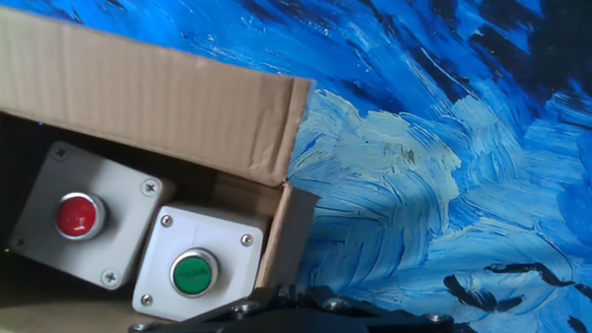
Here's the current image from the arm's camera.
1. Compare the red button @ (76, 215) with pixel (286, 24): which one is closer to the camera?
The red button @ (76, 215)
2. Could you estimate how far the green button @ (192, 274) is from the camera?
Around 28.5 cm
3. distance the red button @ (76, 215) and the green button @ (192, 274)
Around 7.7 cm
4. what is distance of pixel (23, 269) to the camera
Around 31.4 cm
